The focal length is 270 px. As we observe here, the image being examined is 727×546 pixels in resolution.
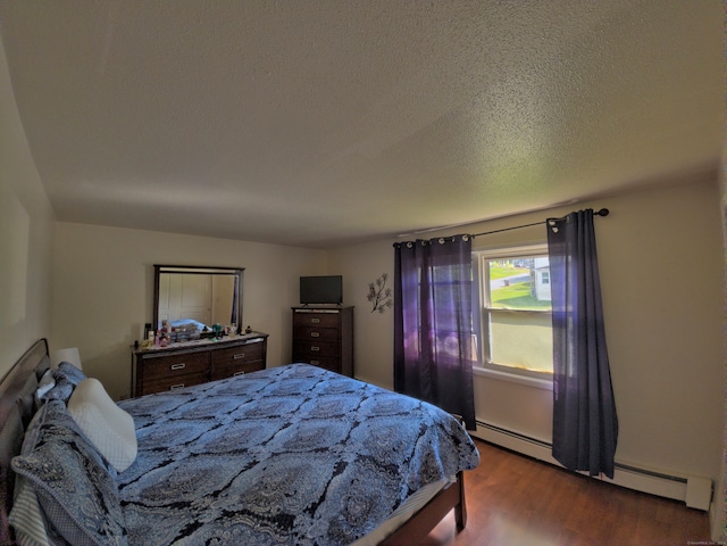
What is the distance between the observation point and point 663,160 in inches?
61.2

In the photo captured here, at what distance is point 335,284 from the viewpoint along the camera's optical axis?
4.31 m

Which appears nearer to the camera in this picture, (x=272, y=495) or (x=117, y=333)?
(x=272, y=495)

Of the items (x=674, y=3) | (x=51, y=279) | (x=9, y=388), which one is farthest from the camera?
(x=51, y=279)

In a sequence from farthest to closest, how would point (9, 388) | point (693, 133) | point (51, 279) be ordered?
1. point (51, 279)
2. point (693, 133)
3. point (9, 388)

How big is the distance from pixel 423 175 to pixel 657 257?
191cm

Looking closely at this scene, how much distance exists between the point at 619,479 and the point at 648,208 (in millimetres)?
2081

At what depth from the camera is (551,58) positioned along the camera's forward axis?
0.83m

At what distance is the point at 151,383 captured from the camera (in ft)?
9.45

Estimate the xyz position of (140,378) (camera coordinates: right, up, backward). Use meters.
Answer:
(-2.32, -1.09, -2.83)

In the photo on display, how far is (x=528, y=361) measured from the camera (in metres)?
2.71

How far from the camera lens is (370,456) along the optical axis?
4.66ft

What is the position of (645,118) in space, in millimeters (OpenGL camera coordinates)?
(1179, 643, -1139)

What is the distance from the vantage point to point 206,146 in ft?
4.31

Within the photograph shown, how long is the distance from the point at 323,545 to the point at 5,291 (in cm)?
160

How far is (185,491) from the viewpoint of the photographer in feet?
3.76

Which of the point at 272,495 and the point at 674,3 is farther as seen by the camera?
the point at 272,495

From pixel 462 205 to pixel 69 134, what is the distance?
97.2 inches

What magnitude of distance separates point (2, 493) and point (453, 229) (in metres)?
3.43

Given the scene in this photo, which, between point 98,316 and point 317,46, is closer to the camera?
point 317,46

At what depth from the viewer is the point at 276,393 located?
2.23 m

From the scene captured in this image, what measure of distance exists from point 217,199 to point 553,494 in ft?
11.2

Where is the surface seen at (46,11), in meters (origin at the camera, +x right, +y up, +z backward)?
(-0.77, 0.63, -0.66)
